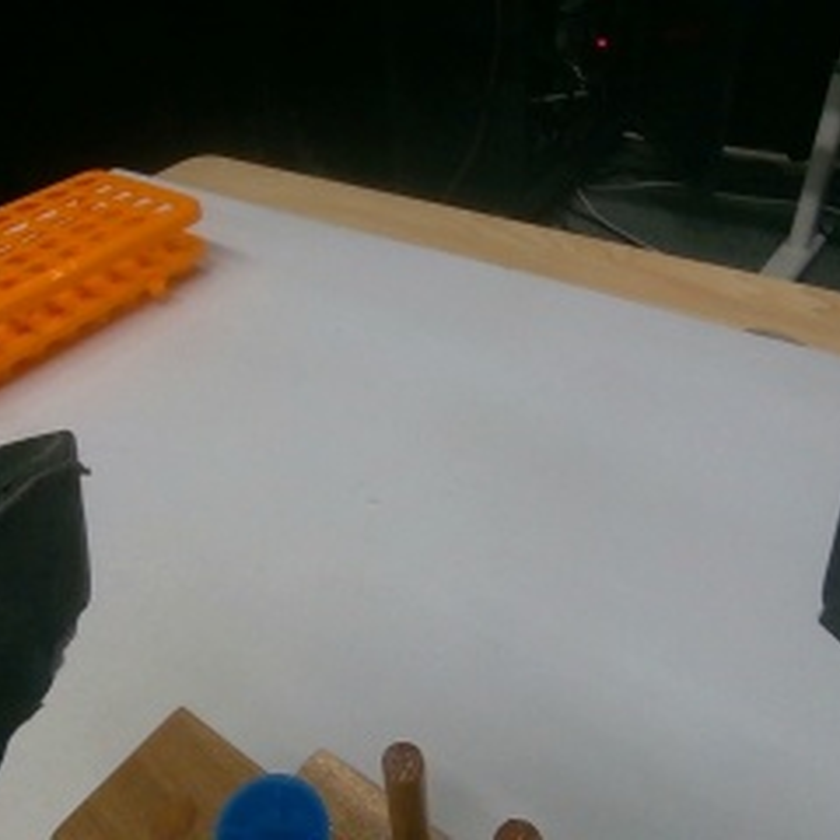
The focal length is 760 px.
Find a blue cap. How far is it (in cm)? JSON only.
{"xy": [271, 803], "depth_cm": 11.0}
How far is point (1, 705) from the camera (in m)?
0.070
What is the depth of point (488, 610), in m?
0.279
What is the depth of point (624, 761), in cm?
23.2
